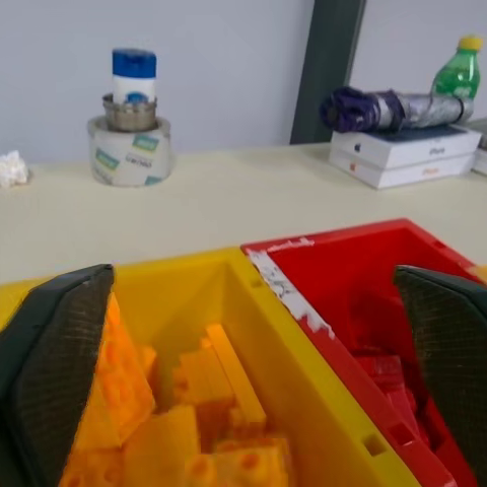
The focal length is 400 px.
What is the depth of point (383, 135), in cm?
50.4
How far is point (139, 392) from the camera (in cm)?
17.2
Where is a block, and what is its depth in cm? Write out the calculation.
Location: (163, 443)
Opposite edges: (125, 446), (199, 446)
Size in pixels = 199 - 125 = 74 px
Actual size ≈ 3.0 cm
Depth = focal length * actual size / size in pixels = 400 * 3.0 / 74 = 16.2 cm
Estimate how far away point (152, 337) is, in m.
0.21
